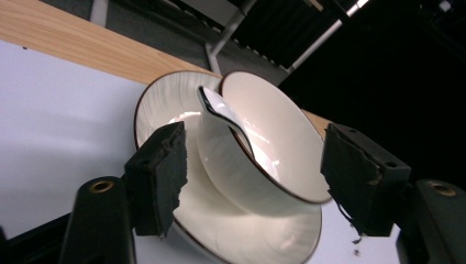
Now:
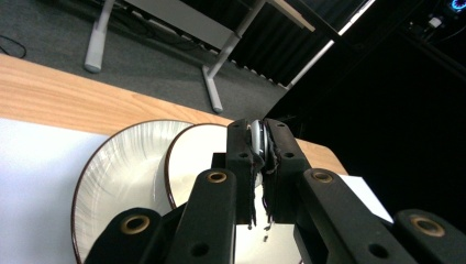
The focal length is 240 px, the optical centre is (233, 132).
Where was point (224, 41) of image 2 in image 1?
[229, 17]
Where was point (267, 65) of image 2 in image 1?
[270, 46]
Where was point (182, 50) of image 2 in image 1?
[185, 25]
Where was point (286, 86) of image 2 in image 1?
[287, 68]
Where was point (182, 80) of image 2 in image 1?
[185, 57]
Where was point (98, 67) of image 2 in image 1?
hidden
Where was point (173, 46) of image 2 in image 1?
[175, 21]
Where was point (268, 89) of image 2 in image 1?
[270, 71]
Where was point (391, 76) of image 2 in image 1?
[396, 60]
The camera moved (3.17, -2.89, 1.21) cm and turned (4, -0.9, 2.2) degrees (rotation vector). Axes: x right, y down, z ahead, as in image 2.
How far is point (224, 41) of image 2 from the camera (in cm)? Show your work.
In image 1: (229, 17)
Lens distortion: small
Without the rotation = (229, 17) rotated by (-4, 0.9, -2.2) degrees = (229, 37)
Shift in x = 229 − 224 = 5 px, too small to triangulate
Depth by eye ≈ 165.3 cm
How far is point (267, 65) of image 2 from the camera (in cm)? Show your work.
In image 1: (270, 46)
Lens distortion: small
Without the rotation = (270, 46) rotated by (-4, 0.9, -2.2) degrees = (270, 63)
Shift in x = 270 − 267 = 3 px, too small to triangulate
Depth by eye ≈ 247.1 cm
